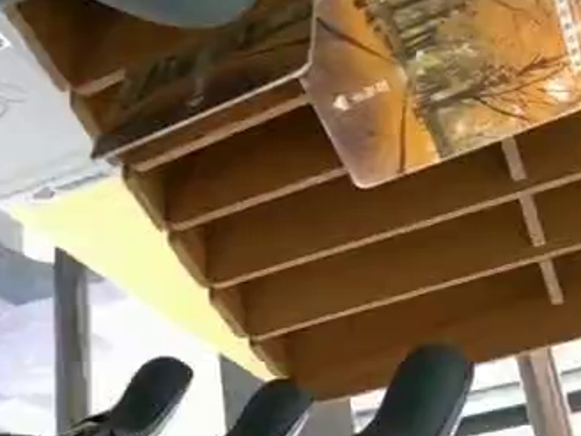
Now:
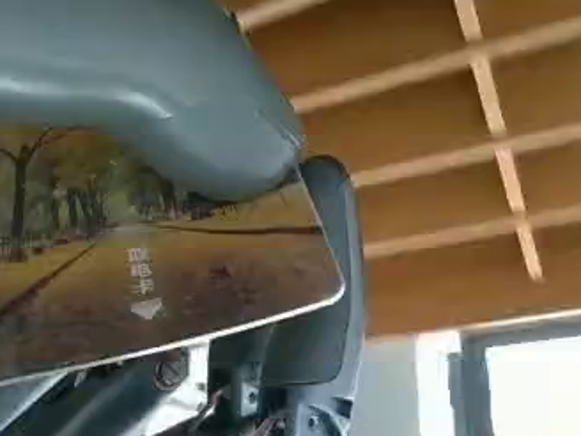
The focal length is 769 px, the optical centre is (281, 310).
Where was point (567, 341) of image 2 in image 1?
[504, 432]
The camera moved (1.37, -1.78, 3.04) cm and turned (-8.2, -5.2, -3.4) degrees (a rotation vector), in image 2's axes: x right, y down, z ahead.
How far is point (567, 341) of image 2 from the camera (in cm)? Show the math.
Match in image 1: (504, 432)
Lens distortion: small
With the camera's turn undone = (504, 432) rotated by (8.2, 5.2, 3.4) degrees = (574, 338)
Shift in x = 574 - 567 = 7 px, too small to triangulate
Depth by eye: about 340.5 cm
